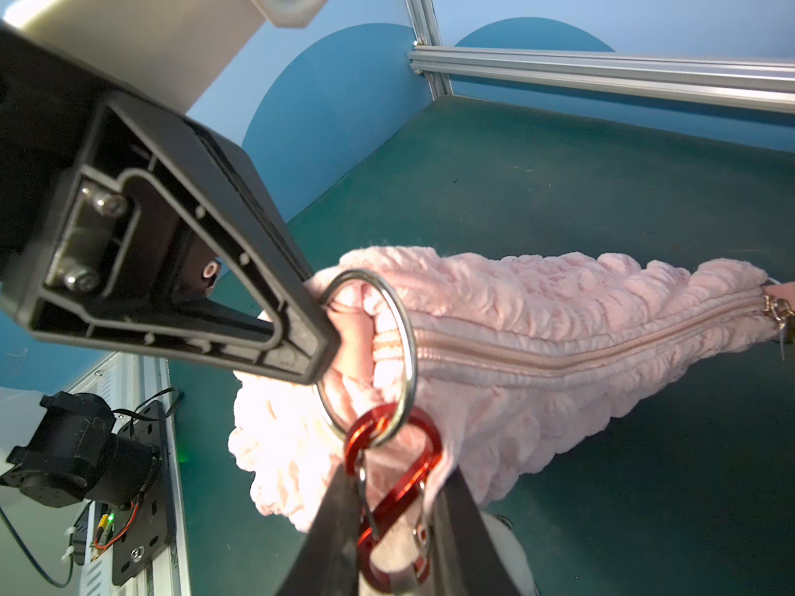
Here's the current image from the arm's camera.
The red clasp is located 0.032 m from the end effector's fingertips.
